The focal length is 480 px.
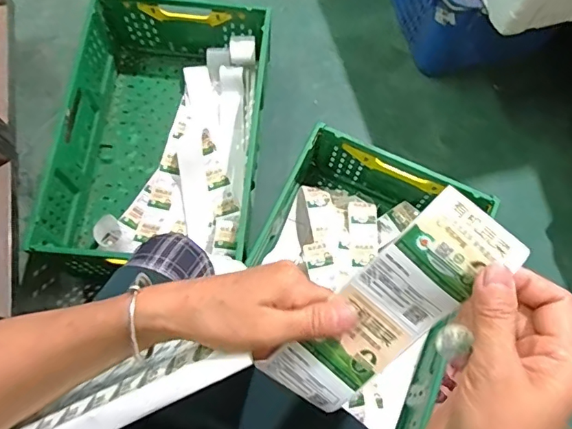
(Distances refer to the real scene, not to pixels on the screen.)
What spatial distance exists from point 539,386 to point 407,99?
3.600ft

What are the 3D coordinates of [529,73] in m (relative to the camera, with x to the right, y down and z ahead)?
(0.636, -0.367, 1.236)

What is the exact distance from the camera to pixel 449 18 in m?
1.035

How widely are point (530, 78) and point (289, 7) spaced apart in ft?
2.209

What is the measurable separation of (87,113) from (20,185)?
22.7cm

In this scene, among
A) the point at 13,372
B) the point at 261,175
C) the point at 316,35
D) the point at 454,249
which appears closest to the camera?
the point at 454,249

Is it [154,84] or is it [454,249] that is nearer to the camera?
[454,249]

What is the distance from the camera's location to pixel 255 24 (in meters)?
1.075

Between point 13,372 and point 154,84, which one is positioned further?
point 154,84

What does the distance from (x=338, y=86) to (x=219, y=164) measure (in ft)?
1.228

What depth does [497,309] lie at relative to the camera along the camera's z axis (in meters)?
0.253

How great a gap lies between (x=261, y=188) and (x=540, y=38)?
804mm

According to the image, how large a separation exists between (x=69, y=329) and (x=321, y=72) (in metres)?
1.054

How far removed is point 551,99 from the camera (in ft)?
4.036

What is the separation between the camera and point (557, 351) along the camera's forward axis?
0.800 ft

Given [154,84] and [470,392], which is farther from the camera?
[154,84]

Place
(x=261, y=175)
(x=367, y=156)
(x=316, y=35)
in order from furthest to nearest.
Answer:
(x=316, y=35)
(x=261, y=175)
(x=367, y=156)

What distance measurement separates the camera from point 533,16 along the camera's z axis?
0.903 m

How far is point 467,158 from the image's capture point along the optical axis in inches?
47.45

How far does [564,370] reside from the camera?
236 mm

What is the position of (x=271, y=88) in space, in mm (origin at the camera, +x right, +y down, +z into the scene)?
(-37, -321, 1207)

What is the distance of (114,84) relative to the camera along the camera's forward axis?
119.8cm

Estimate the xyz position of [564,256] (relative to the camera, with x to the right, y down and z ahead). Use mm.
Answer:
(690, 104, 1181)
